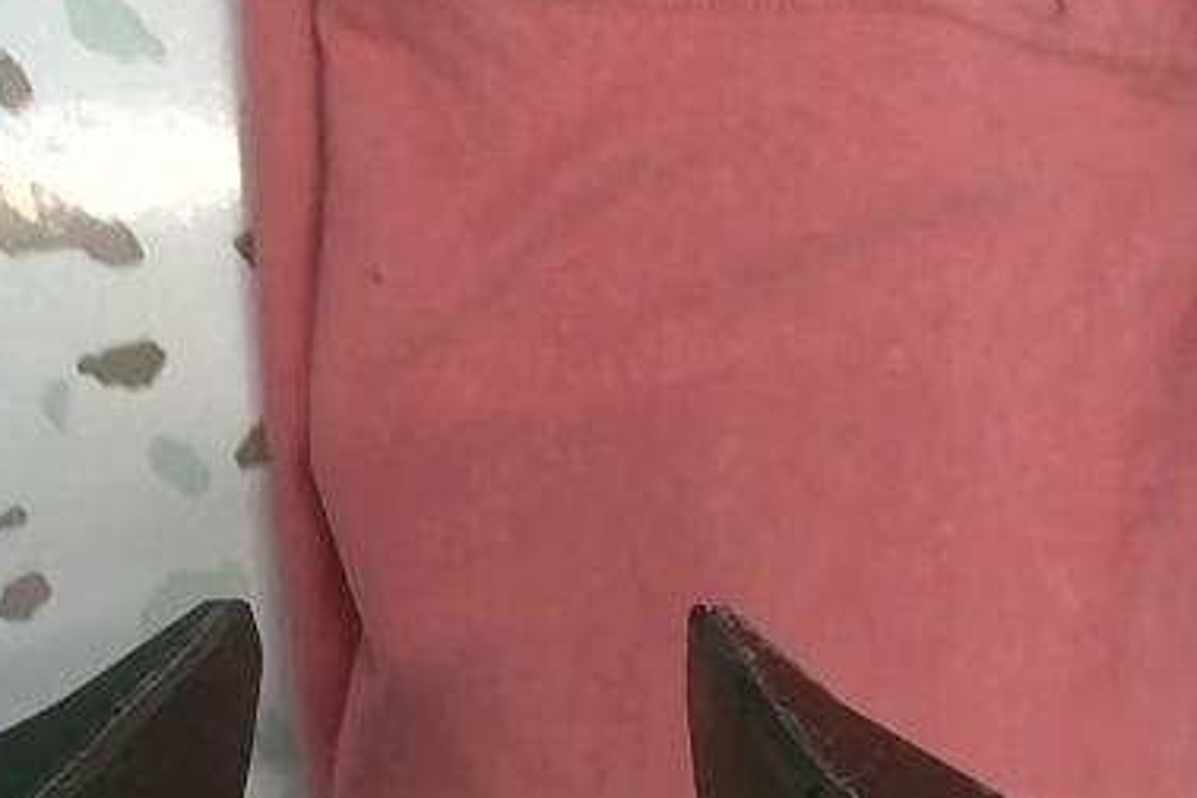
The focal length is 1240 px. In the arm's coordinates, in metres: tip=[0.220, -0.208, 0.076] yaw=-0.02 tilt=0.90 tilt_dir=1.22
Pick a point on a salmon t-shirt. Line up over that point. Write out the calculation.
Salmon t-shirt: at (758, 42)
Where the gripper would land: (355, 577)
Gap right in the picture ≈ 0.079 m
Gap up in the picture ≈ 0.097 m
Picture right, in the arm's axes = (cos(yaw), sin(yaw)) = (cos(-0.02), sin(-0.02)) = (1.000, -0.020)
Picture up, in the arm's axes = (-sin(yaw), cos(yaw)) = (0.020, 1.000)
Move = gap right × picture right + gap up × picture up = 0.079 × (1.000, -0.020) + 0.097 × (0.020, 1.000) = (0.081, 0.095) m
Target = tip + move = (0.220, -0.208) + (0.081, 0.095) = (0.301, -0.113) m
Distance to move = √(0.081² + 0.095²) = 0.125 m
Lined up already (within 0.02 m)? 0.125 ≥ 0.02, so no
